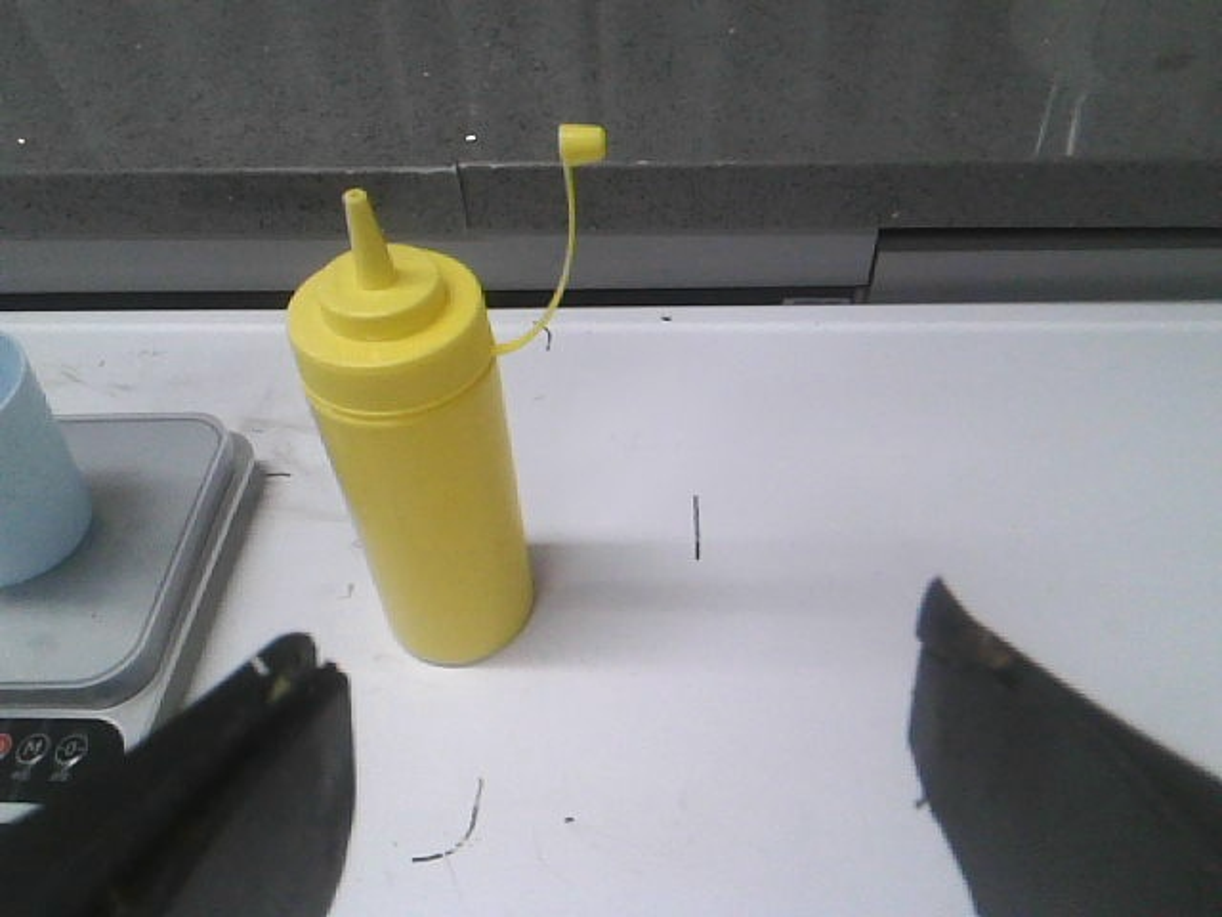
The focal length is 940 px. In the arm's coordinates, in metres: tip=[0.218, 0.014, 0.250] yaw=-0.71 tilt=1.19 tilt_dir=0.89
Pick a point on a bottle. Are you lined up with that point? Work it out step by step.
Bottle: pixel (417, 461)
Where the gripper would land, going straight down: below the image
Gap right in the image ≈ -0.072 m
Gap up in the image ≈ 0.151 m
Image right, in the arm's axes = (cos(yaw), sin(yaw)) = (cos(-0.71), sin(-0.71)) = (0.758, -0.652)
Image up, in the arm's axes = (-sin(yaw), cos(yaw)) = (0.652, 0.758)
Move = gap right × image right + gap up × image up = -0.072 × (0.758, -0.652) + 0.151 × (0.652, 0.758) = (0.044, 0.161) m
Target = tip + move = (0.218, 0.014) + (0.044, 0.161) = (0.262, 0.175) m
Length of the move = √(0.044² + 0.161²) = 0.167 m
Lined up (within 0.02 m)? 0.167 ≥ 0.02, so no
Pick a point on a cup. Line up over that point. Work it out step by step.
Cup: pixel (35, 469)
Where the gripper would land, going straight down: below the image
Gap right in the image ≈ -0.228 m
Gap up in the image ≈ 0.188 m
Image right, in the arm's axes = (cos(yaw), sin(yaw)) = (cos(-0.71), sin(-0.71)) = (0.758, -0.652)
Image up, in the arm's axes = (-sin(yaw), cos(yaw)) = (0.652, 0.758)
Move = gap right × image right + gap up × image up = -0.228 × (0.758, -0.652) + 0.188 × (0.652, 0.758) = (-0.050, 0.291) m
Target = tip + move = (0.218, 0.014) + (-0.050, 0.291) = (0.168, 0.305) m
Length of the move = √((-0.050)² + 0.291²) = 0.295 m
Lined up to begin with (within 0.02 m)? 0.295 ≥ 0.02, so no
